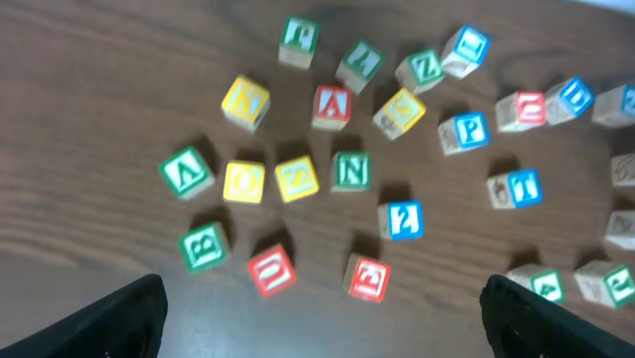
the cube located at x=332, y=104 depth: 28 centimetres
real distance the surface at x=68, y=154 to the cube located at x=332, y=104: 23 centimetres
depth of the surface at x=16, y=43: 28 centimetres
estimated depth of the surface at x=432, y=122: 33 centimetres
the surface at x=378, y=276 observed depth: 27 centimetres
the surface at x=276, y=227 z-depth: 29 centimetres
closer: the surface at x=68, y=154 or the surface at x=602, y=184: the surface at x=68, y=154
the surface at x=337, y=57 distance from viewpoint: 32 centimetres
